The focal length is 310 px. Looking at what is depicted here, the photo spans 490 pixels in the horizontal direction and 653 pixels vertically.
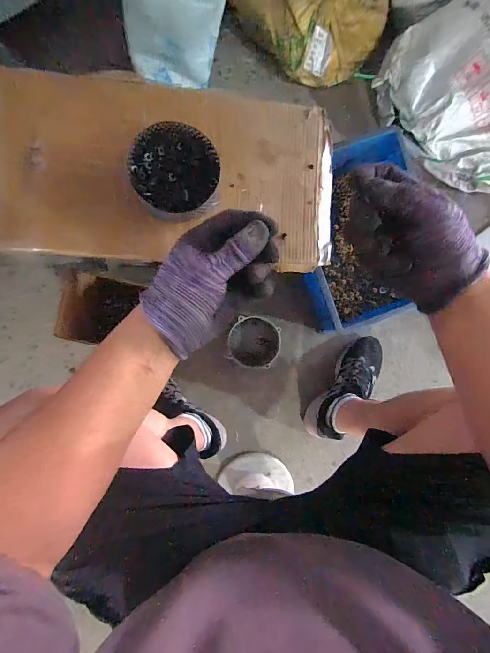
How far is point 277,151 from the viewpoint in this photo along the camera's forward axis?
54.5 centimetres

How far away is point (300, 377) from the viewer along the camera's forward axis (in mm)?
824

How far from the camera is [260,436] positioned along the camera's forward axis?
0.80m

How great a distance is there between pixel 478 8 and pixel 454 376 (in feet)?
2.84

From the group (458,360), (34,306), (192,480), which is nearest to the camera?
(458,360)

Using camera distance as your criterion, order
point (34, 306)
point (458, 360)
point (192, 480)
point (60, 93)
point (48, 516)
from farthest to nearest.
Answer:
1. point (34, 306)
2. point (60, 93)
3. point (192, 480)
4. point (458, 360)
5. point (48, 516)

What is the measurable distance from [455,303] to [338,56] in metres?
0.83

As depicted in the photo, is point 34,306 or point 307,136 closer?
point 307,136

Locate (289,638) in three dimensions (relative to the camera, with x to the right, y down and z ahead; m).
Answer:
(0.032, 0.227, 0.216)

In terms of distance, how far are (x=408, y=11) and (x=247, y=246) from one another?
3.179 ft

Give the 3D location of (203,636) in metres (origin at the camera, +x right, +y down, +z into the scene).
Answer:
(-0.030, 0.228, 0.219)

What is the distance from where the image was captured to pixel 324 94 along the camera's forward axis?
86.9 cm

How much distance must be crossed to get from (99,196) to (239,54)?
2.063 ft

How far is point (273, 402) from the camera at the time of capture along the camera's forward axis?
0.80 metres

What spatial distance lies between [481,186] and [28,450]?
996mm

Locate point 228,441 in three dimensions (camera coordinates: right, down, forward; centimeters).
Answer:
(-4.2, 30.3, 80.3)

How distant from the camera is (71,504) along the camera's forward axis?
10.33 inches

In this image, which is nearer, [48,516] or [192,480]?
[48,516]

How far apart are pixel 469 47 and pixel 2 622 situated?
114.0 cm

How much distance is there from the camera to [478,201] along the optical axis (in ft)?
2.92

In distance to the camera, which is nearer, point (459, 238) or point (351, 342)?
point (459, 238)

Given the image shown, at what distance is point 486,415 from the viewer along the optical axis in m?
0.30

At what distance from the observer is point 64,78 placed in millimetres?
478
